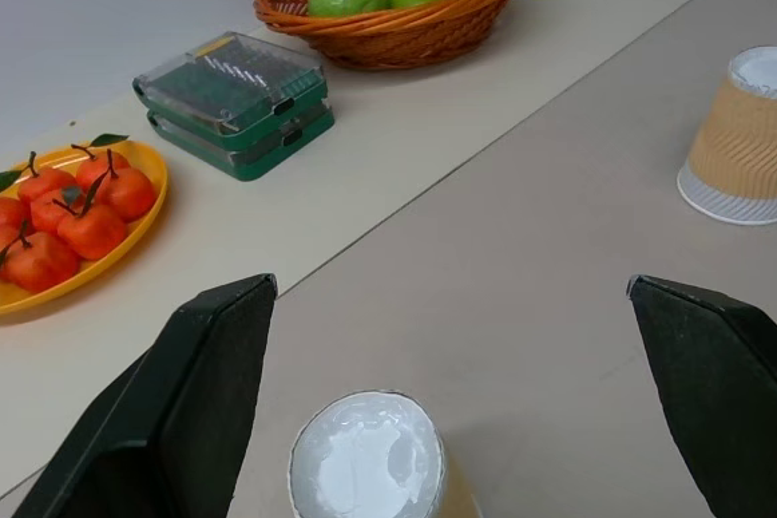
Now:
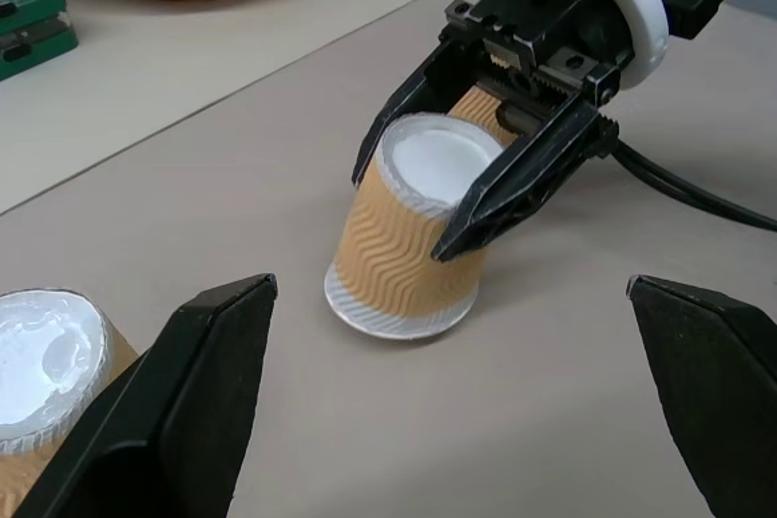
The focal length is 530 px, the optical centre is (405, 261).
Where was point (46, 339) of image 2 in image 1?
[386, 441]
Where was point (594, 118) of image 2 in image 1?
out of view
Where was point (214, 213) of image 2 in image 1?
[474, 282]
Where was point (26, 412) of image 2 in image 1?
[384, 517]
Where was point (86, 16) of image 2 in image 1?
[337, 95]
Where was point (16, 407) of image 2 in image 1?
[373, 509]
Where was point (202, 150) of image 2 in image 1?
[454, 216]
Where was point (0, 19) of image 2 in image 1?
[283, 113]
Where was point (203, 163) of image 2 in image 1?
[457, 230]
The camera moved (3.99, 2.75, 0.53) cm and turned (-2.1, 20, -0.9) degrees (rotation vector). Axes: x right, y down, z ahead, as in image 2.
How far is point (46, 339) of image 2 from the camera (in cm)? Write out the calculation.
Same point in image 1: (386, 441)
Lens distortion: small
Corrected for the turn = (386, 441) rotated by (2.1, -20, 0.9) degrees = (189, 431)
Disparity in x = 189 - 46 = 143 px
Pixels from centre = 189 - 405 = -216 px
Depth = (focal length * move right - pixels from centre * move ahead) / disparity = (530 * 3.99 - (-216) * 0.53) / 143 = (2114.7 - (-114.48)) / 143 = 2229.18 / 143 = 15.6 cm
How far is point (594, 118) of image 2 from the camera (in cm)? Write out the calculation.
Same point in image 1: out of view, so can't triangulate
Depth by eye ≈ 19.0 cm
